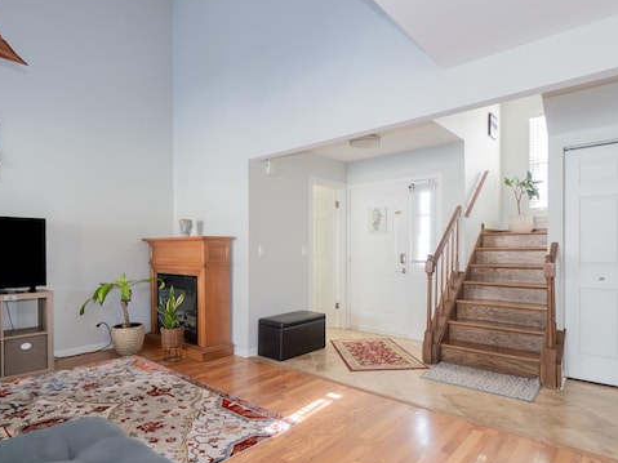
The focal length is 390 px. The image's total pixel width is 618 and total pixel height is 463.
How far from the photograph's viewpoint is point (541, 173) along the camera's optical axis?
5943 millimetres

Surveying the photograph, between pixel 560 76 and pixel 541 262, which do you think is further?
pixel 541 262

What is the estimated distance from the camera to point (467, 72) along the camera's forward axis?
8.83ft

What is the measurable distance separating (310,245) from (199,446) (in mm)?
3050

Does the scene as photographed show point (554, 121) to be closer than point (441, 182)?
Yes

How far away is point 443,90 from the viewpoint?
2811mm

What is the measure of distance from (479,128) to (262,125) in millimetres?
3058

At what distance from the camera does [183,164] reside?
17.1 ft

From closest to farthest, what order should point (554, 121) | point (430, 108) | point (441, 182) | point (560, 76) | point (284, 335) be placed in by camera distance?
point (560, 76)
point (430, 108)
point (554, 121)
point (284, 335)
point (441, 182)

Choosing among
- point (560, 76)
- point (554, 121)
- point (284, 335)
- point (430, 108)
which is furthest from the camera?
point (284, 335)

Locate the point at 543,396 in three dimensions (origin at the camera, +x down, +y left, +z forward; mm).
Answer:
(1361, -1932, 3138)

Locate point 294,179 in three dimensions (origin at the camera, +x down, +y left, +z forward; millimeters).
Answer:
(-651, 179, 4916)

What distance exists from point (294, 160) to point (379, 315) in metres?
2.49

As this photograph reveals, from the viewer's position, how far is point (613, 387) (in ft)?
11.0

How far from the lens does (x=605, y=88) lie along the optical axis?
115 inches

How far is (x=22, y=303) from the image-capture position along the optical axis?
410 centimetres

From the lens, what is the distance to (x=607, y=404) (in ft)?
9.82

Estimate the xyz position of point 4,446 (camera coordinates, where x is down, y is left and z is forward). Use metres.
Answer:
(0.79, 1.12, 1.42)

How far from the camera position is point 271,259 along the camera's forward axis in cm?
458

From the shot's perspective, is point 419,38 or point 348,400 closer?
point 419,38

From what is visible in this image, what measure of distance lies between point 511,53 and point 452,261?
9.09ft

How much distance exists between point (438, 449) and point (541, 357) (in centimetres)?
168

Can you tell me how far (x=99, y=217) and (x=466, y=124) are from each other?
4.70 m
